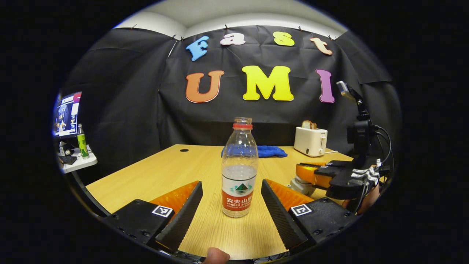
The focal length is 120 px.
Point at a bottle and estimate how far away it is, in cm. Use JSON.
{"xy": [240, 157], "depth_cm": 13.8}
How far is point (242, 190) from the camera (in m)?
0.138
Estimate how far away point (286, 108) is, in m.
0.616
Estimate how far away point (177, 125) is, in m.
0.710
